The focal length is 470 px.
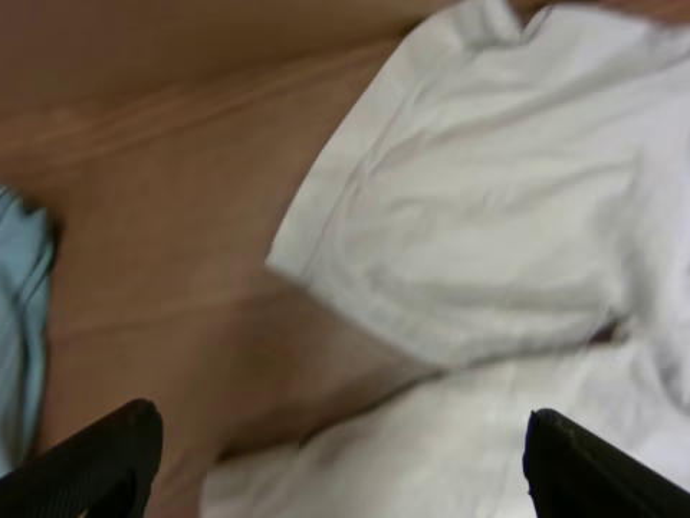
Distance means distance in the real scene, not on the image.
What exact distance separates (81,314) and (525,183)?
1.048ft

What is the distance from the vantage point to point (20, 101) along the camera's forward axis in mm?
323

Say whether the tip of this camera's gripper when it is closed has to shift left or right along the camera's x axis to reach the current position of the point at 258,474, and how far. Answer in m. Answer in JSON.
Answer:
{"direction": "left", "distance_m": 0.056}

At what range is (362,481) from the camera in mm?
299

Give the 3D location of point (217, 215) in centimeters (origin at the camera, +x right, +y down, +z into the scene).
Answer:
(-8.9, -3.1, 32.7)

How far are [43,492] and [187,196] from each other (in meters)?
0.29

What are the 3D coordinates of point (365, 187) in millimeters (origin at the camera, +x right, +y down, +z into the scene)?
(14, -49, 325)

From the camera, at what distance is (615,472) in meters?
0.07

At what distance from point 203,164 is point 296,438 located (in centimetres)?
19.8

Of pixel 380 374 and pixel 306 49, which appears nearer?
pixel 380 374

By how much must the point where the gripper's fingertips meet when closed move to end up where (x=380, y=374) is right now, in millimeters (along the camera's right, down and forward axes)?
(24, 42, 213)

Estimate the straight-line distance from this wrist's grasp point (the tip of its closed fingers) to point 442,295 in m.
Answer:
0.23

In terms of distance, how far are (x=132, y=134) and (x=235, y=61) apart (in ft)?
0.30

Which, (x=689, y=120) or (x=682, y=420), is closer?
(x=682, y=420)

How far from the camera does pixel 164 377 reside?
313 millimetres

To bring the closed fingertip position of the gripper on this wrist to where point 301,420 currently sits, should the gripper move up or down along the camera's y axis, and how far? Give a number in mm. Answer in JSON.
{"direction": "down", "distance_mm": 72}

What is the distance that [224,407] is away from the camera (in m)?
0.31

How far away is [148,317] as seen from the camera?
1.046ft

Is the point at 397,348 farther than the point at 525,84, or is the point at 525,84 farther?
the point at 525,84

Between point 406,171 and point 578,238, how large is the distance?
12.5 centimetres

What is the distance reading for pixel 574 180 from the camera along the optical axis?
1.051 ft

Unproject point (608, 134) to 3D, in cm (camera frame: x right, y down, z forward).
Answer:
(18.4, -8.7, 32.3)

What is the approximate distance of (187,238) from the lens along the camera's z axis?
0.33m

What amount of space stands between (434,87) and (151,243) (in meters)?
0.23

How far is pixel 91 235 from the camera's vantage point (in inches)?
12.92
